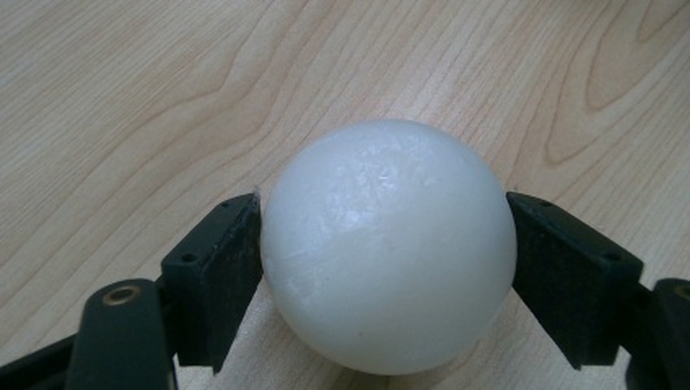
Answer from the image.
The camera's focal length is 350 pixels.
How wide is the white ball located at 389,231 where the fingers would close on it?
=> The white ball located at 389,231: about 6 cm.
